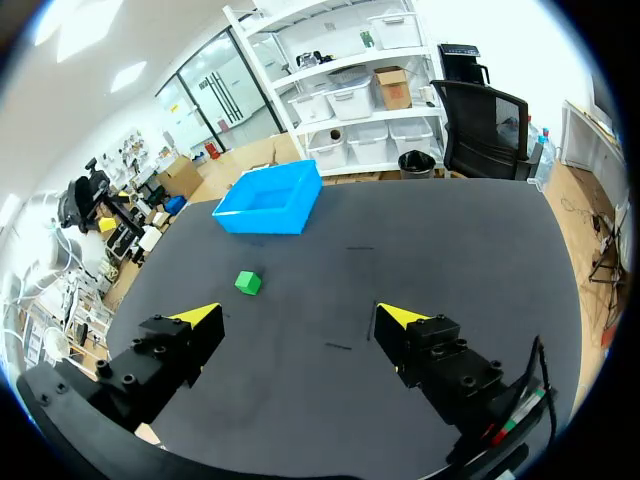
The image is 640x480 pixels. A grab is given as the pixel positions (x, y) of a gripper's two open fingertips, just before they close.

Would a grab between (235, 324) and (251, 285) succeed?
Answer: No

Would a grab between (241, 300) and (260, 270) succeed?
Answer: Yes

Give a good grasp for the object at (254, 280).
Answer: [[244, 296], [258, 274]]

